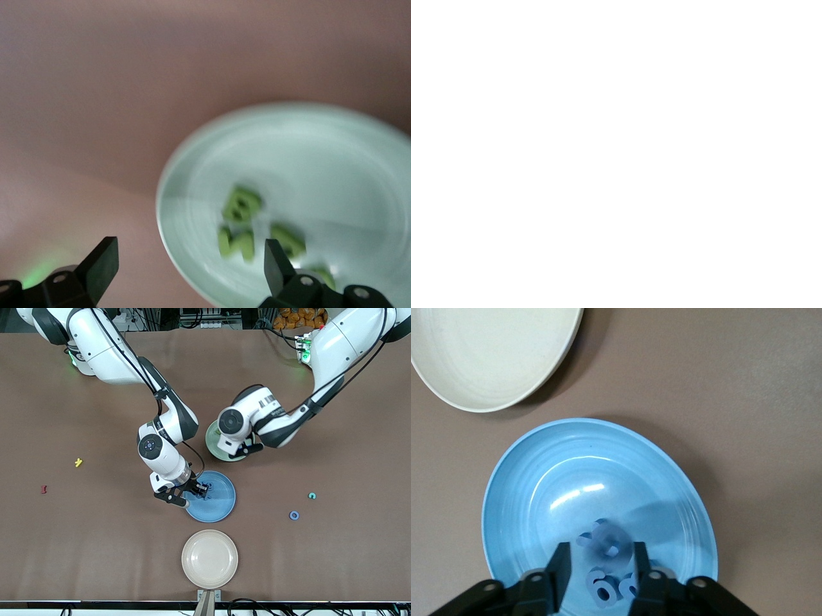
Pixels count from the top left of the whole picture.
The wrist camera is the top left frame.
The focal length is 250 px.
For the TCP to aim directly at the pale green plate @ (321, 161), the required in-plane correction is 9cm right and 6cm up.
Along the camera's viewing axis, the pale green plate @ (321, 161) is 16cm out.
